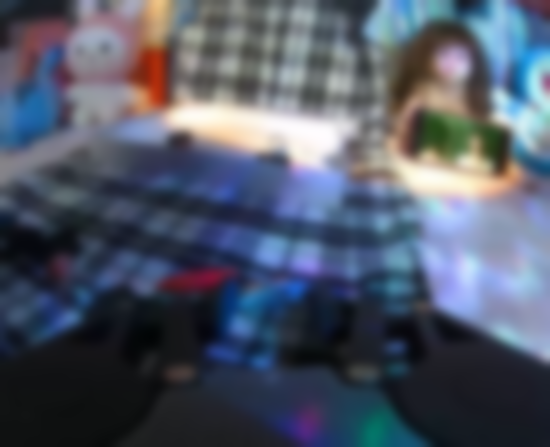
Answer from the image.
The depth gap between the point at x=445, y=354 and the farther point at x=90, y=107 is 45.4 centimeters.
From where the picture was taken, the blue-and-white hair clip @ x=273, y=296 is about 14.0 centimeters away.
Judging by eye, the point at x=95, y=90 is 50.1 centimeters from the camera.
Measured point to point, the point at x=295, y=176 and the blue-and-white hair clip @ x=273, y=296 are 14.2 centimeters apart.
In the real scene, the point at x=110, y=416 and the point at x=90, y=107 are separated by 63.4 centimeters, point to point.
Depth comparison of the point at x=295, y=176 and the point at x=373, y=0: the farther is the point at x=373, y=0.
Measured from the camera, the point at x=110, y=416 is 4.1 centimeters away.
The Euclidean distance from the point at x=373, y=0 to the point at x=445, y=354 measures 51.7 centimeters.
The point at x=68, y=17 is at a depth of 56.6 centimeters.
